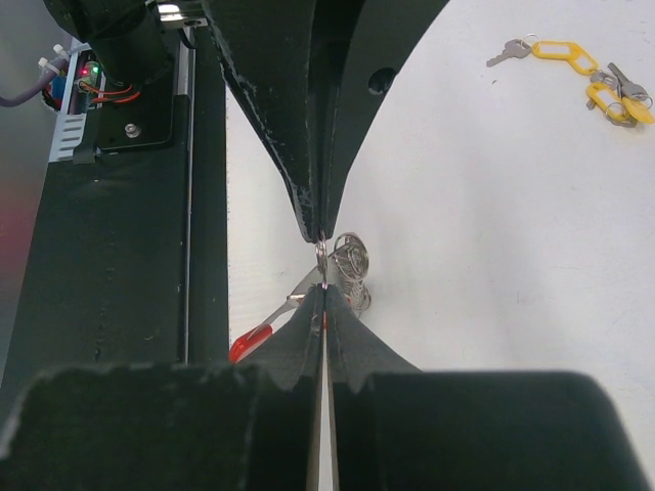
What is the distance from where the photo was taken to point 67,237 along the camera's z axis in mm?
335

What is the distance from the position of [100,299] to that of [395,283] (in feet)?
0.766

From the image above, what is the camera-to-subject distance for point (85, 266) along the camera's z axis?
1.065 ft

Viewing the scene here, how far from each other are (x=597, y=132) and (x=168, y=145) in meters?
0.401

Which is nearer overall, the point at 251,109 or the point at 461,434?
the point at 461,434

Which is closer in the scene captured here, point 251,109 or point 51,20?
point 251,109

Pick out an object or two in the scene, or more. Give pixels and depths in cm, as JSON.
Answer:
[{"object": "keys", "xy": [566, 51], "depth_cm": 40.8}]

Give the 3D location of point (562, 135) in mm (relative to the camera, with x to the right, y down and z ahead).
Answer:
(219, -108, 370)

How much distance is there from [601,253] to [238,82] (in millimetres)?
335

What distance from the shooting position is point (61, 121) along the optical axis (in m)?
0.391

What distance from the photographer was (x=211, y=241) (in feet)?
1.110

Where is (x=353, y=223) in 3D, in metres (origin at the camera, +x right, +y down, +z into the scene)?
(0.021, -0.023, 0.339)

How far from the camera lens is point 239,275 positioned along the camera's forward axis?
12.77 inches

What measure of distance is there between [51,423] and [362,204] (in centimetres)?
32.5

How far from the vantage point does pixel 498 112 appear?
383 millimetres

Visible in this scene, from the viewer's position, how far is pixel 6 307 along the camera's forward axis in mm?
313

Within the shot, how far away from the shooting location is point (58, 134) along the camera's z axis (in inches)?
15.11
